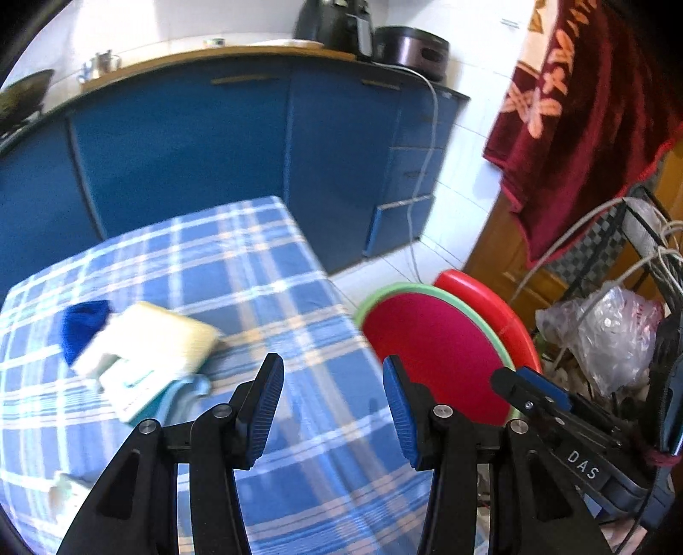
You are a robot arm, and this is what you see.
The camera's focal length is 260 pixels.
Q: Compute the depth of pixel [183, 293] in camera coordinates.
A: 23.6 cm
Q: Depth to pixel [235, 101], please.
A: 40.0 cm
Q: How far is pixel [141, 183] from me, looking through this camera?
A: 38.6 cm
Q: Find the distance between pixel [302, 470] and the camera.
A: 14.8 cm
Q: Which object has the greater depth, pixel [347, 133] or pixel [341, 176]?
A: pixel [341, 176]
Q: Camera-to-pixel [312, 272] range?
A: 27.4 cm
